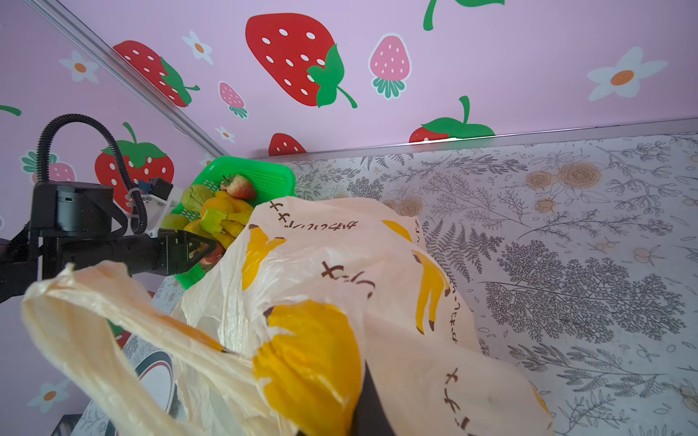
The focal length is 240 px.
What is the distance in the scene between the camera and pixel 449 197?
38.2 cm

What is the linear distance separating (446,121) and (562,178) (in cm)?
18.8

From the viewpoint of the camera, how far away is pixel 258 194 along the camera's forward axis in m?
0.625

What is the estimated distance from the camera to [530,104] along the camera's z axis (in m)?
0.356

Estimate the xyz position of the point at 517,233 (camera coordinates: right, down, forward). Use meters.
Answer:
(0.221, 0.026, 0.313)

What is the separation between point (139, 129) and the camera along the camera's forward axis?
662 mm

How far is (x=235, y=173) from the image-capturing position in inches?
23.86

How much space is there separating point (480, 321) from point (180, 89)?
0.802m

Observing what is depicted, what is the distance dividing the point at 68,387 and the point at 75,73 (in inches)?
27.29

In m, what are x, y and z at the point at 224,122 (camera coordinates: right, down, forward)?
(-0.340, -0.236, 0.691)

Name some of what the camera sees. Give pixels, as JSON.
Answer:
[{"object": "peach plastic bag", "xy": [340, 264]}]

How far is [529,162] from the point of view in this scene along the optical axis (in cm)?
35.1

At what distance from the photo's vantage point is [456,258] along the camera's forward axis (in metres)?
0.334

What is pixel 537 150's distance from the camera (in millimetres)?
353

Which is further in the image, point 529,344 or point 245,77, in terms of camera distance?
point 245,77

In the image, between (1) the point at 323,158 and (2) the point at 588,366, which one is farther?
(1) the point at 323,158

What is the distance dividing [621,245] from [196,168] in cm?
94.8

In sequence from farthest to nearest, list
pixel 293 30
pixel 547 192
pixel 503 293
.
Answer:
pixel 293 30
pixel 547 192
pixel 503 293
